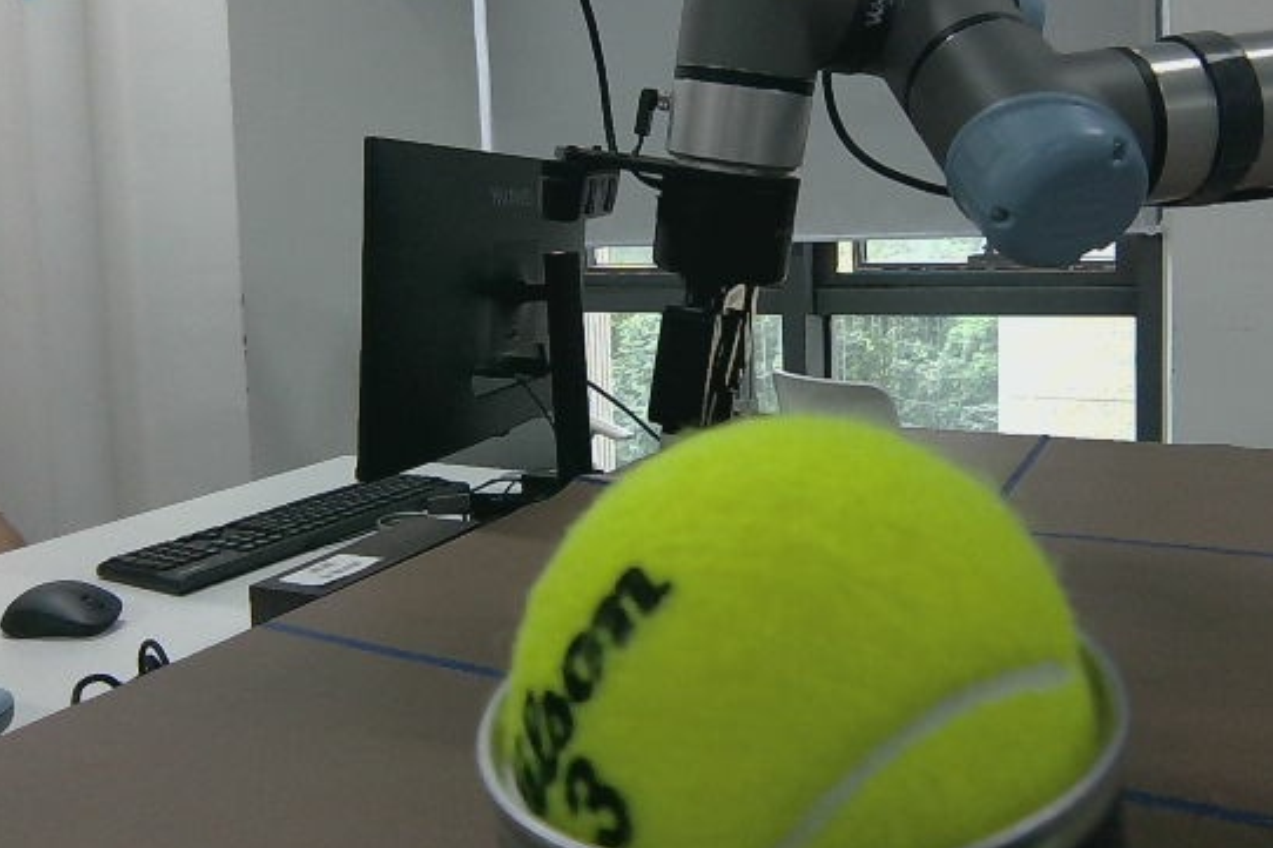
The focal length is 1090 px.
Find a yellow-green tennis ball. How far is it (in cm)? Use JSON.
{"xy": [797, 644], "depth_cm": 11.9}
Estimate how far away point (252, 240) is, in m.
2.24
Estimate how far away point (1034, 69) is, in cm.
50.1
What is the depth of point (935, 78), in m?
0.53
